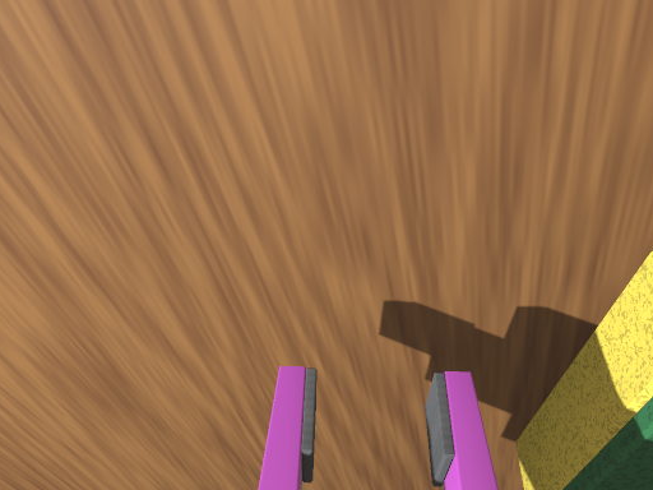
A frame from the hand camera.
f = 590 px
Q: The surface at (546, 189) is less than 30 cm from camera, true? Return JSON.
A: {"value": true}
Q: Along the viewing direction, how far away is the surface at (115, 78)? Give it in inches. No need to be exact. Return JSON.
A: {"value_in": 4}
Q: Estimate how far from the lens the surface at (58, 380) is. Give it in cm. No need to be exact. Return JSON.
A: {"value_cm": 18}
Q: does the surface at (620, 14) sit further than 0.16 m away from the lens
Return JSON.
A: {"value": false}
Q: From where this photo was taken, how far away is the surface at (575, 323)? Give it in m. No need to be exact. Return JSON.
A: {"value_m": 0.15}
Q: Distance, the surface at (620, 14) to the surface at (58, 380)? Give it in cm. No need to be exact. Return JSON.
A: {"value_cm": 17}
